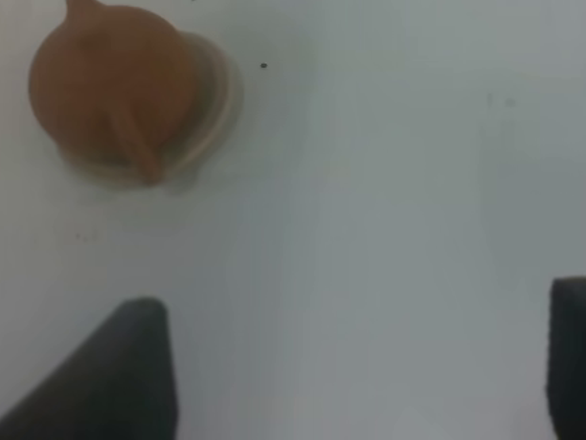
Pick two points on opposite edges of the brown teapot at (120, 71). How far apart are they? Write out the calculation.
True size ≈ 8.9 cm
Edge pixels: (82, 158), (148, 11)
Size in the image = sqrt((148 - 82)^2 + (158 - 11)^2) = 161 px
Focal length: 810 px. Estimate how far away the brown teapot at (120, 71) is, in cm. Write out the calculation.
Depth = focal length * true size / size in the image = 810 * 8.9 / 161 = 44.8 cm
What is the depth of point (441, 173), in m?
0.412
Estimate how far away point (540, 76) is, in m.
0.432
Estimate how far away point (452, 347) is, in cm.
35.7
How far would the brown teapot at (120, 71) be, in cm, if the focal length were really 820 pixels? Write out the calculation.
Depth = focal length * true size / size in the image = 820 * 8.9 / 161 = 45.3 cm
